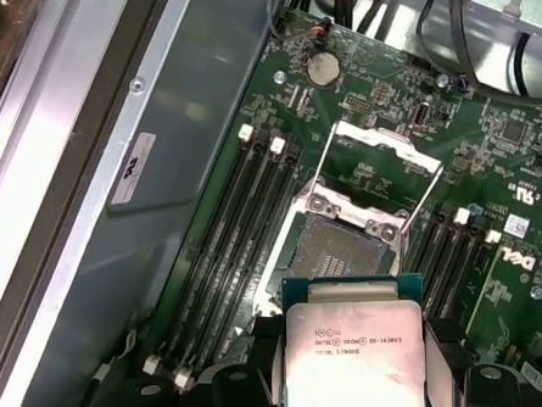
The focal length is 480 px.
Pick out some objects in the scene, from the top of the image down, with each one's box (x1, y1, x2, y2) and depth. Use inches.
black cable: [513, 33, 530, 97], 11.9 in
black memory slot: [164, 130, 268, 357], 11.7 in
black memory slot: [197, 147, 300, 363], 11.6 in
black memory slot: [179, 155, 279, 364], 11.6 in
black memory slot: [404, 213, 446, 273], 11.4 in
black memory slot: [424, 224, 468, 318], 11.4 in
black memory slot: [440, 228, 486, 317], 11.4 in

